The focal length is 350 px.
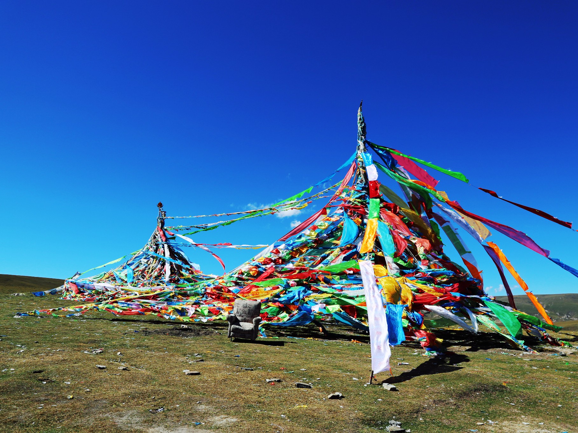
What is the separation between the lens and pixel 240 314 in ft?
24.9

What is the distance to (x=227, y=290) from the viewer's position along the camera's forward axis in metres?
9.89

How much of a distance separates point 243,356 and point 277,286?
314 centimetres

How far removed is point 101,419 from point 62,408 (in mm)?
473

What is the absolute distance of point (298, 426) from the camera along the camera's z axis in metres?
2.98

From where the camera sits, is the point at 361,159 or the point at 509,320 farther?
the point at 361,159

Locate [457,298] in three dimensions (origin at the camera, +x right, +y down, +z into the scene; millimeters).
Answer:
(3369, 1633, 7055)

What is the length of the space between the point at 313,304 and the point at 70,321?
576 cm

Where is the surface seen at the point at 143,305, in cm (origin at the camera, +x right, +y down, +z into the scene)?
(-423, 260, 1035)

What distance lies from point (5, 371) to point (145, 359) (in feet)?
5.13

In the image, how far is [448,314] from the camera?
655 cm

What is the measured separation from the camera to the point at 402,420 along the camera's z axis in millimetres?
3230

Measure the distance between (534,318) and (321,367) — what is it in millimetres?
4810

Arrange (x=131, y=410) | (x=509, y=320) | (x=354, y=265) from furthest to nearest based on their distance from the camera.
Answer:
1. (x=354, y=265)
2. (x=509, y=320)
3. (x=131, y=410)

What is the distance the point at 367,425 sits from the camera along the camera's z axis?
10.1 ft

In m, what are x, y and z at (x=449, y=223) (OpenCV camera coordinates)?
(3.63, 0.16, 8.00)

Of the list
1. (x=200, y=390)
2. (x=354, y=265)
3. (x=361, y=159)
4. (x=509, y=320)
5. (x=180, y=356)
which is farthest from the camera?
(x=361, y=159)

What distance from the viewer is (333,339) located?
301 inches

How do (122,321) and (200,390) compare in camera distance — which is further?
(122,321)

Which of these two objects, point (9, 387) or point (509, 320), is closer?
point (9, 387)

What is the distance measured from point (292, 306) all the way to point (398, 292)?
3005mm

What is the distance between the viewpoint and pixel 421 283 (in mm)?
7627

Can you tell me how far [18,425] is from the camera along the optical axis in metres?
2.79
